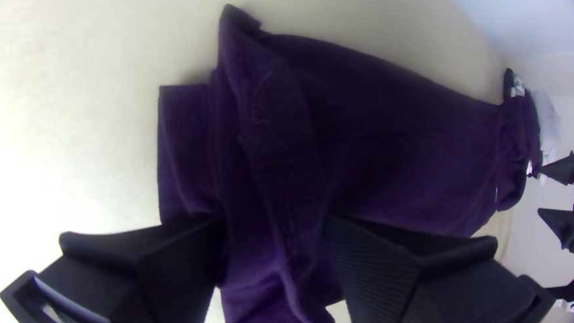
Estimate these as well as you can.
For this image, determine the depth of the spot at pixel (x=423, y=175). ~0.161 meters.
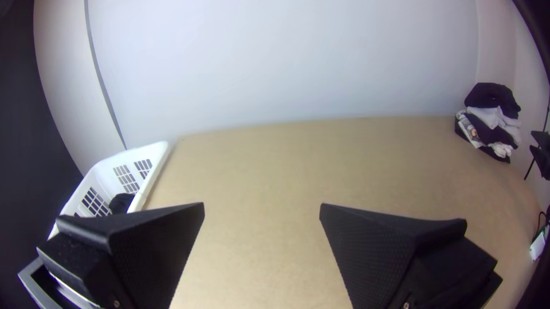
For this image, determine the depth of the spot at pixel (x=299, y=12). ~0.463 meters.
